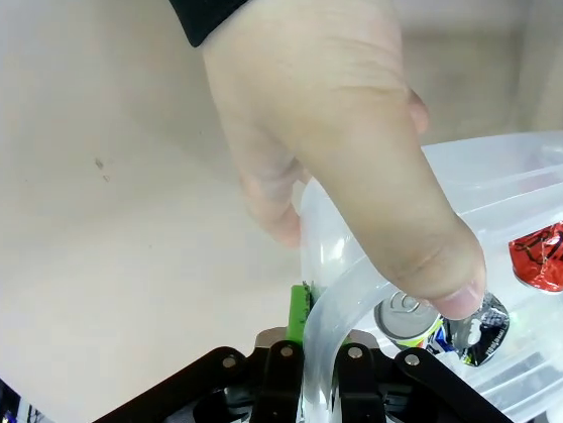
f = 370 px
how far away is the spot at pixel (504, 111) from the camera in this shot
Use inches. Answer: 12.6
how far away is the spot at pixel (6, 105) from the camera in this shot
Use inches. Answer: 8.8
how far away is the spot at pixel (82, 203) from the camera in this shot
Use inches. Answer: 11.2
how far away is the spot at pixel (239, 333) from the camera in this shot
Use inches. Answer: 16.1
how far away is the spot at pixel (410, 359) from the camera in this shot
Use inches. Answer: 4.1
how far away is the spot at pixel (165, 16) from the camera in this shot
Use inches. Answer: 8.8
